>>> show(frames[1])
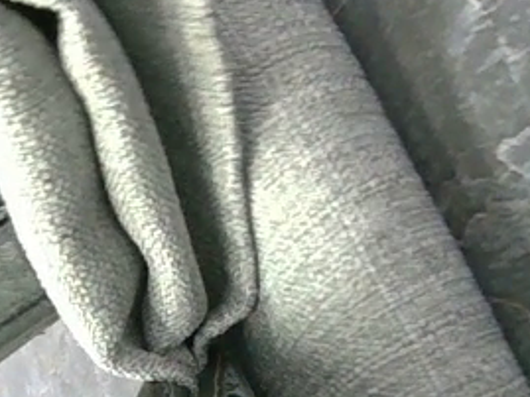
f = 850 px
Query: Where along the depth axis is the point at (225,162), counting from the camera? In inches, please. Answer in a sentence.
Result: The distance from the camera to the point at (225,162) is 4.9 inches.
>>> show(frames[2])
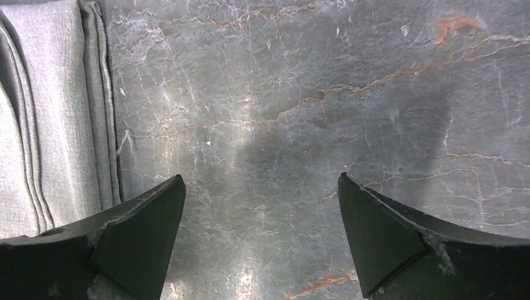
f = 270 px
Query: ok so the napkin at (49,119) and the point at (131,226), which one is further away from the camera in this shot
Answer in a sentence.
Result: Of the pair the napkin at (49,119) and the point at (131,226), the one farther out is the napkin at (49,119).
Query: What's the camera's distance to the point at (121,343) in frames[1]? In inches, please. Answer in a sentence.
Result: Looking through the camera, the point at (121,343) in frames[1] is about 4.8 inches away.
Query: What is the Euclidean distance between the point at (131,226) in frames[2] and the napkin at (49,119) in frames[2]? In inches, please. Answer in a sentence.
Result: The distance of the point at (131,226) in frames[2] from the napkin at (49,119) in frames[2] is about 8.0 inches.
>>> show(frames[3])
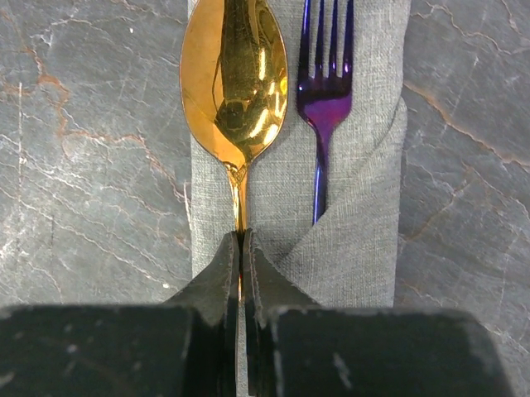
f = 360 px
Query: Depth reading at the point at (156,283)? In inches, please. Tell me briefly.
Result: The depth of the point at (156,283) is 6.6 inches.
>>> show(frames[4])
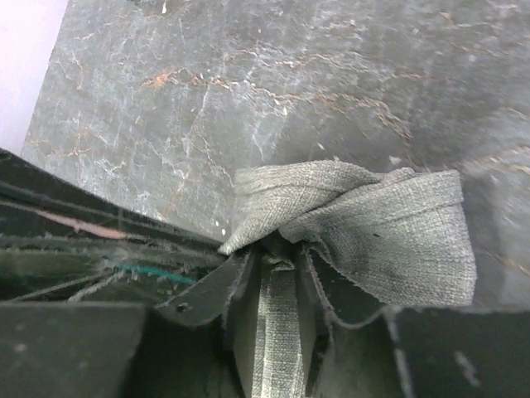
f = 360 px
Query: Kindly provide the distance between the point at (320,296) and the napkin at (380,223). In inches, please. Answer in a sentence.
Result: The segment joining the point at (320,296) and the napkin at (380,223) has a length of 2.0 inches.
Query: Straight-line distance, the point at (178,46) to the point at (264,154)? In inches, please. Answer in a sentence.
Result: Measured point to point, the point at (178,46) and the point at (264,154) are 4.8 inches apart.
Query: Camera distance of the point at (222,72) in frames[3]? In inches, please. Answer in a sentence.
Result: The point at (222,72) in frames[3] has a depth from the camera of 5.3 inches.
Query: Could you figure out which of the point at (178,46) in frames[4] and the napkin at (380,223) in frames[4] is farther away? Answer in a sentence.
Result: Of the point at (178,46) in frames[4] and the napkin at (380,223) in frames[4], the more distant from the viewpoint is the point at (178,46) in frames[4].
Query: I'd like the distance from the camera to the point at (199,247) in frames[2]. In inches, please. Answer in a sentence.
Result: The camera's distance to the point at (199,247) in frames[2] comes out to 8.3 inches.
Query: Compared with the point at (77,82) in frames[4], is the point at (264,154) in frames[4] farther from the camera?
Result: no
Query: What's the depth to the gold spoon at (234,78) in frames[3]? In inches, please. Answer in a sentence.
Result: Along the camera's viewing axis, the gold spoon at (234,78) in frames[3] is 5.4 inches out.
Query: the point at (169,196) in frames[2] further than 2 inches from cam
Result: yes
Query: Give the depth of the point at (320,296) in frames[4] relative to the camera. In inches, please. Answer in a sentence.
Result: In camera coordinates, the point at (320,296) in frames[4] has a depth of 3.2 inches.
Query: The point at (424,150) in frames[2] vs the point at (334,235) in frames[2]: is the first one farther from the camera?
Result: no
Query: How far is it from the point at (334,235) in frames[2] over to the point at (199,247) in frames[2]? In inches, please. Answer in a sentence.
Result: The segment joining the point at (334,235) in frames[2] and the point at (199,247) in frames[2] has a length of 4.1 inches.
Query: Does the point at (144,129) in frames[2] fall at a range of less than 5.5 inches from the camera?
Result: no
